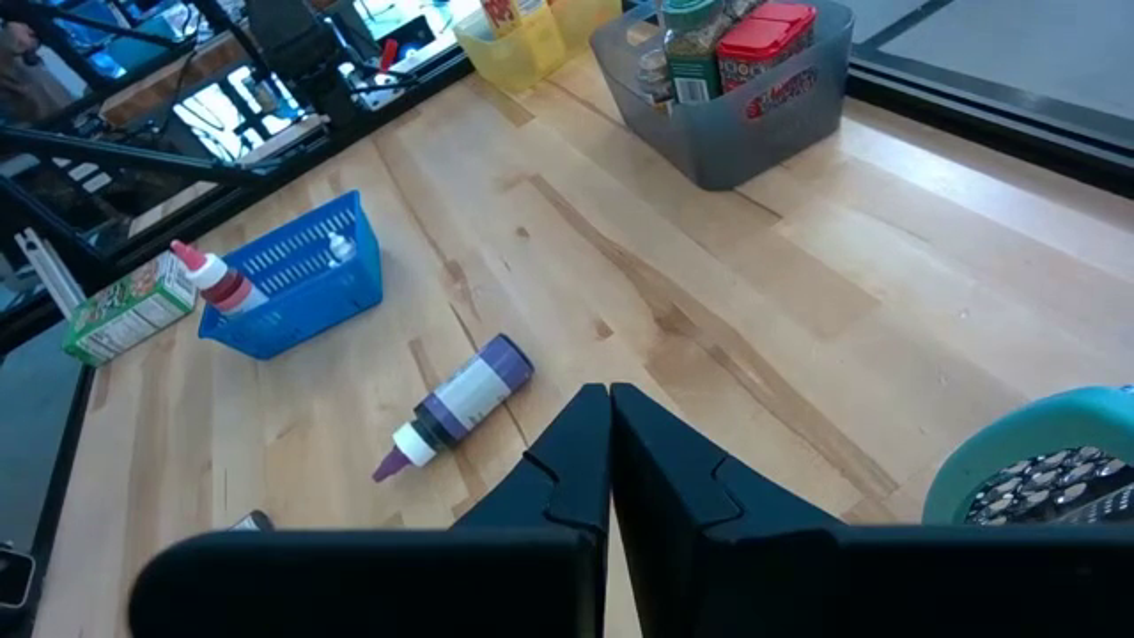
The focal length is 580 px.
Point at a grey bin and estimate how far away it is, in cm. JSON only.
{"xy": [722, 144], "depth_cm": 40.3}
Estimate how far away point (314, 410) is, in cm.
44.2
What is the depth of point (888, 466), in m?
0.274
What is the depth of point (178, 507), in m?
0.426
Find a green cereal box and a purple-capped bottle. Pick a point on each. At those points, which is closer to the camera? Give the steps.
Green cereal box: pixel (147, 300), depth: about 58.3 cm
Purple-capped bottle: pixel (489, 378), depth: about 36.0 cm
Comparison: 36.0 < 58.3
Closer to the camera: purple-capped bottle
